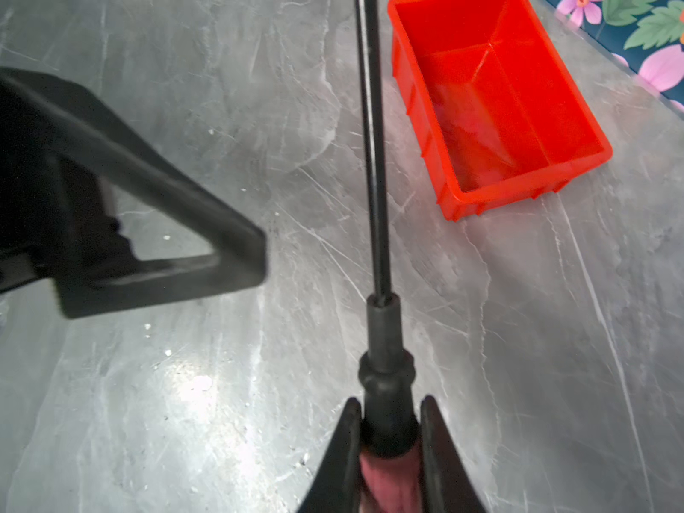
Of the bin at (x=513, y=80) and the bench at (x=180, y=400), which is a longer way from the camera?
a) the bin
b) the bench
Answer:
a)
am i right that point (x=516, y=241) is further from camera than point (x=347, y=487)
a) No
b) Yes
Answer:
b)
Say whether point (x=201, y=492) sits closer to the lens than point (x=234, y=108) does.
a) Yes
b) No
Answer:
a)
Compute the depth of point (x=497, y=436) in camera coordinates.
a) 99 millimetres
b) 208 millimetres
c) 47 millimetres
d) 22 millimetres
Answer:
b)
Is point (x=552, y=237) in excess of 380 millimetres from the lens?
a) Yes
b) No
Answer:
b)
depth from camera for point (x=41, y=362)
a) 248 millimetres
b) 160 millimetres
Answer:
a)
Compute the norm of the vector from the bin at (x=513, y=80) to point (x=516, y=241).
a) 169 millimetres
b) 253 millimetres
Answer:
a)
